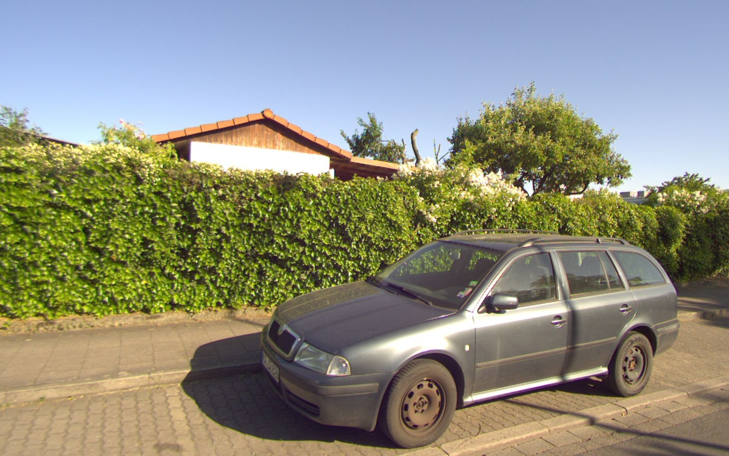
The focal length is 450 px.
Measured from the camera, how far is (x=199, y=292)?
609 centimetres

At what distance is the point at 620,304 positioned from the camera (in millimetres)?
4245

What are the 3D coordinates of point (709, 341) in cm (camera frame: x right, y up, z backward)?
(490, -155, -633)

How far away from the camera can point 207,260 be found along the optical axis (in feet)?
19.8

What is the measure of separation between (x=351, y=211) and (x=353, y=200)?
17 cm

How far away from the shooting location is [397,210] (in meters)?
7.10

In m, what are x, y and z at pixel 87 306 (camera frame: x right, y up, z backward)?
(-3.32, -0.91, -5.46)

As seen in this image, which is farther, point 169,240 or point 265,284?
point 265,284

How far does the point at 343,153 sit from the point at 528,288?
7.85 metres

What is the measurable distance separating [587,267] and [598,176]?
9.13 metres

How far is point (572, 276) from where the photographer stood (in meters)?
4.80

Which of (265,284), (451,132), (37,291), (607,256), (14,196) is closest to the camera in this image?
(607,256)

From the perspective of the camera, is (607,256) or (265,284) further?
(265,284)

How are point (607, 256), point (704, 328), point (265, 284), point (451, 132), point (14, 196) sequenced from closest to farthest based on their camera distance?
point (607, 256) < point (14, 196) < point (265, 284) < point (704, 328) < point (451, 132)

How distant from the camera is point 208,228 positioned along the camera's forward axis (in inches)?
236

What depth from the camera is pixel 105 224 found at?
548 cm

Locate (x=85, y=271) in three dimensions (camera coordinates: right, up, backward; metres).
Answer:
(-3.40, -0.51, -5.55)

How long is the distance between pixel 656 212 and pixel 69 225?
1187cm

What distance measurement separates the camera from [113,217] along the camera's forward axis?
17.8 ft

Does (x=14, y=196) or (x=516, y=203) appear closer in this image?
(x=14, y=196)

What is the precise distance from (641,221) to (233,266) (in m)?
9.02

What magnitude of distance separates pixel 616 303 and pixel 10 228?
20.8 feet

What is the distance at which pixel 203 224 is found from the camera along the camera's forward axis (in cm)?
590
